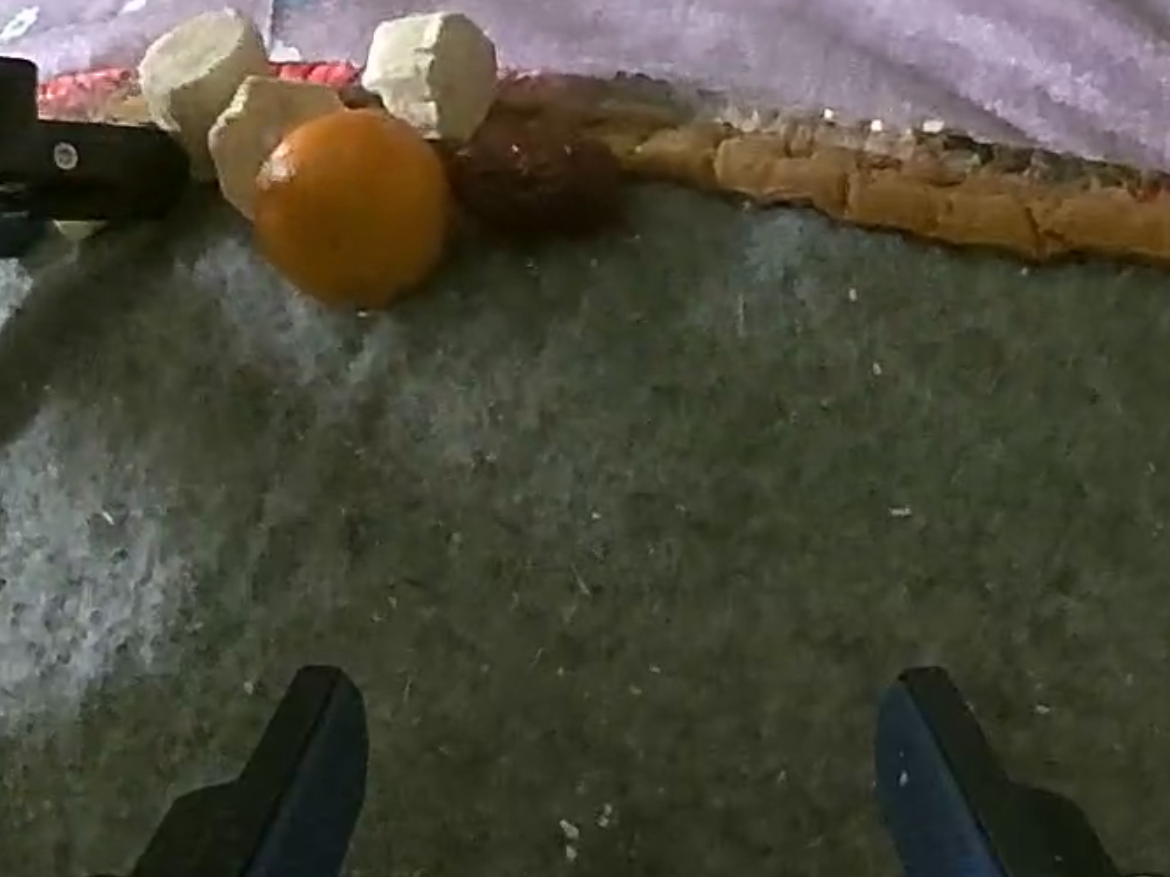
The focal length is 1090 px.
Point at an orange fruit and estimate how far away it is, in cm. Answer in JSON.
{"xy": [355, 190], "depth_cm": 16.8}
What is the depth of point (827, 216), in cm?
17.2
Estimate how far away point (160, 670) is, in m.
0.156
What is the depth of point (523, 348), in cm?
17.4
